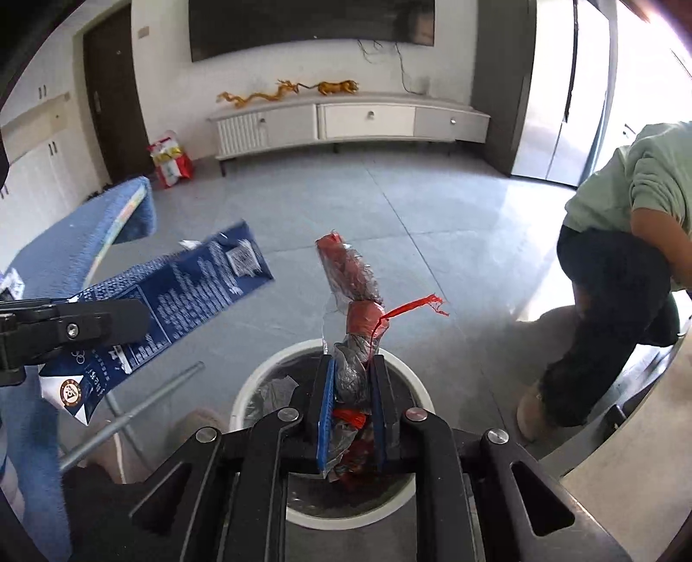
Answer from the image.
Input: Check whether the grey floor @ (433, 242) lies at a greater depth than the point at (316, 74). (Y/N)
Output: N
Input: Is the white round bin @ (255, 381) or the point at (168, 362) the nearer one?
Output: white round bin @ (255, 381)
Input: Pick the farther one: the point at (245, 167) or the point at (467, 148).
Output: point at (467, 148)
